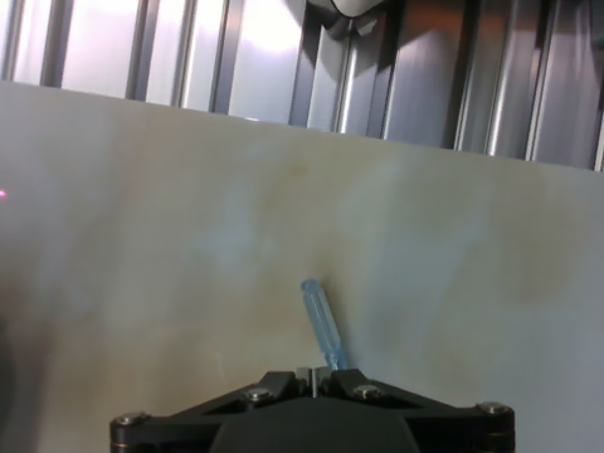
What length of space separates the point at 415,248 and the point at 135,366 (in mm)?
152

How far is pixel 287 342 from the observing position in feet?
0.947

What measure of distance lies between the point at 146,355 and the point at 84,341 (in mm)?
30

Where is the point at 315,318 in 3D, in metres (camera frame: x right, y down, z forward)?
(0.007, 0.047, 0.287)

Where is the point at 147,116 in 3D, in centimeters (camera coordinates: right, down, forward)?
(-7.5, -5.4, 27.9)

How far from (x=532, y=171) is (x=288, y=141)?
128 millimetres

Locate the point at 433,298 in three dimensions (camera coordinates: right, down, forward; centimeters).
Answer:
(6.8, 3.8, 29.3)

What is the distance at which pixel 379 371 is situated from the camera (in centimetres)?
29.2

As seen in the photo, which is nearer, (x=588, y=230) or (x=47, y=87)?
(x=47, y=87)

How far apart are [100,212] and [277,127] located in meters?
0.095

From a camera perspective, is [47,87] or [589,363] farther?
[589,363]

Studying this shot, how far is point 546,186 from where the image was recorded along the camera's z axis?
11.59 inches

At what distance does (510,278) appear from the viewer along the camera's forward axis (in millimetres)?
295

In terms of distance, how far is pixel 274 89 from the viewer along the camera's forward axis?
0.285 meters

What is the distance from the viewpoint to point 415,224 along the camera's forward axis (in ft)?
0.953

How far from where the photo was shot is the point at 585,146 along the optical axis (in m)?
0.297

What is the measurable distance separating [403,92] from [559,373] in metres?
0.169

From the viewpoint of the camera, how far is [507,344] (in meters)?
0.296

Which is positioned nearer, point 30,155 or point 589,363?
point 30,155

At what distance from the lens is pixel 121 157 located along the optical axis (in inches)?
11.00

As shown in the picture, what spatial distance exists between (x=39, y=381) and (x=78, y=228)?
0.076 metres
